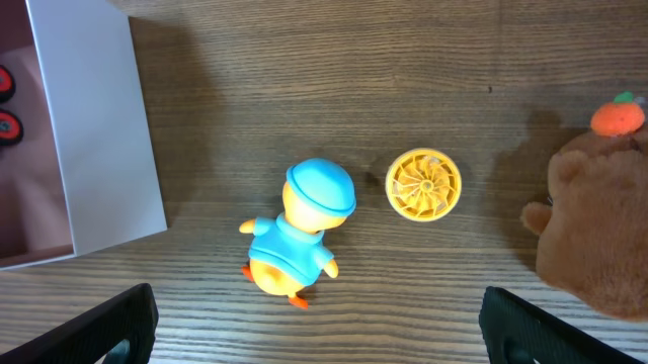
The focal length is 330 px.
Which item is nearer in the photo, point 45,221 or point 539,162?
point 539,162

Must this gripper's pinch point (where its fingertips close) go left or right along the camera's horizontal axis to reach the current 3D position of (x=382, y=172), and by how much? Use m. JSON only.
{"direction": "right", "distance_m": 0.048}

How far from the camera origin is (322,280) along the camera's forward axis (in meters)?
0.27

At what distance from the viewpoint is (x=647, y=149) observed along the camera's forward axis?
0.587 feet

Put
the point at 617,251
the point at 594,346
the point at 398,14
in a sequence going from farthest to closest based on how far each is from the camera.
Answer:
1. the point at 398,14
2. the point at 617,251
3. the point at 594,346

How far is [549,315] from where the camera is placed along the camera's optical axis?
7.4cm

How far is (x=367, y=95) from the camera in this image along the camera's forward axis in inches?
10.04

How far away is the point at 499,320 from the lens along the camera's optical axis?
0.09 meters

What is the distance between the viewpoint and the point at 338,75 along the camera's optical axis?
0.846ft

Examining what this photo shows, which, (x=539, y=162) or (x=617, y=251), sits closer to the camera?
(x=617, y=251)

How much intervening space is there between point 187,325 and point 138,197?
0.391ft

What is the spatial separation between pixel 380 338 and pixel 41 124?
0.35 m

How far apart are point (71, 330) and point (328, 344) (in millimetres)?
232

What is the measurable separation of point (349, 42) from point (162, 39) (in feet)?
0.52

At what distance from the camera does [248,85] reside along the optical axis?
26.8 cm

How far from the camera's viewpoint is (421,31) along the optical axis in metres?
0.25

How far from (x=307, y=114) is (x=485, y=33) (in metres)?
0.15

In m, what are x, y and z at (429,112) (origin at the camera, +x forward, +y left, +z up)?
(0.249, -0.082, 0.052)

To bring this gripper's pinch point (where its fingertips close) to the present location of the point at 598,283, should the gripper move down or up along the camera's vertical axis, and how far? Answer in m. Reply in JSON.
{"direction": "down", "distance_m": 0.022}

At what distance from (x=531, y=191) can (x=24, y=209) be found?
43.1 centimetres

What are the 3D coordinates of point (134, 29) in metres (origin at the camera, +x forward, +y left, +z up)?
(0.281, 0.162, 0.131)

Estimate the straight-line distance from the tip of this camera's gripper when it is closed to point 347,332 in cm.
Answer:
19.1

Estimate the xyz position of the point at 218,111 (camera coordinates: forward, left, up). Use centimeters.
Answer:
(27.3, 8.5, 5.8)

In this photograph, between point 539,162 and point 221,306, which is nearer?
point 539,162

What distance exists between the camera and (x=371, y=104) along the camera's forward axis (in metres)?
0.26

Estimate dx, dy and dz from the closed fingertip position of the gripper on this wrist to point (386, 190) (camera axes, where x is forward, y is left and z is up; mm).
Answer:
(139, -47, 28)

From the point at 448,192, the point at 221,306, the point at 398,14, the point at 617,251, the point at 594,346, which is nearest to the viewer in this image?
the point at 594,346
